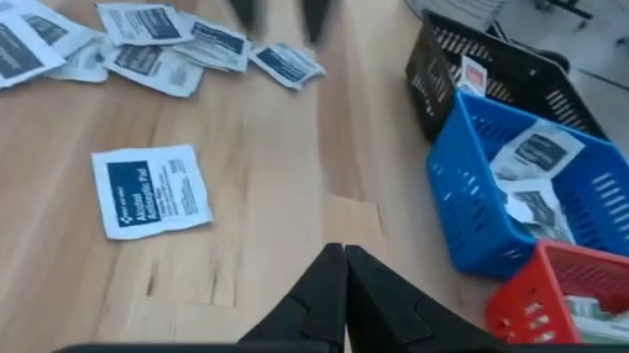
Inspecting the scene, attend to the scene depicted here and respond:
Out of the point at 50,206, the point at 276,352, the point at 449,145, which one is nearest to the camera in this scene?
the point at 276,352

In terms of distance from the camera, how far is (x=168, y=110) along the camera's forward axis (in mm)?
232

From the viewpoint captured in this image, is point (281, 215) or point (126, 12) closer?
point (281, 215)

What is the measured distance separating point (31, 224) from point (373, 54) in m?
0.297

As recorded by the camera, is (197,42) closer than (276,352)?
No

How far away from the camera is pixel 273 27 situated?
1.082 ft

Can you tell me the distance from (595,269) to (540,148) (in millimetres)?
105

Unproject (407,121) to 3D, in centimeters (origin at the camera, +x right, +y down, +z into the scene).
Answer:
(7.3, -4.3, 32.3)

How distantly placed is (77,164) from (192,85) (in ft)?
0.289

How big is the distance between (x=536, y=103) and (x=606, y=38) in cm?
491.7

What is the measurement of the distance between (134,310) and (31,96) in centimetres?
12.6

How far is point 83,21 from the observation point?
24.7 centimetres

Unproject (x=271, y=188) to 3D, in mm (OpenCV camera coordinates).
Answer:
(-25, 7, 227)

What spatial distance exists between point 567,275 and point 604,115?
337.2 cm

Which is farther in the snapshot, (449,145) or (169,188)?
(449,145)

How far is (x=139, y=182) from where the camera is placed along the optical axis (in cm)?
19.5

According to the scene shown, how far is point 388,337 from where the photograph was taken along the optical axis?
0.214 ft

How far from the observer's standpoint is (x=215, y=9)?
1.034 ft

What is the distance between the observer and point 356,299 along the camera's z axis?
8.4cm

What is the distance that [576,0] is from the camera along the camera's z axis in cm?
424.5

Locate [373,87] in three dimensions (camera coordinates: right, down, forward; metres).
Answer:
(0.049, -0.074, 0.336)

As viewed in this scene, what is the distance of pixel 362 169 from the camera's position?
0.877 feet

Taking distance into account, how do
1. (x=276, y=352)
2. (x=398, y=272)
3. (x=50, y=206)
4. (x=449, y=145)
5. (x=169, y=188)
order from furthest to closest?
(x=449, y=145), (x=398, y=272), (x=169, y=188), (x=50, y=206), (x=276, y=352)
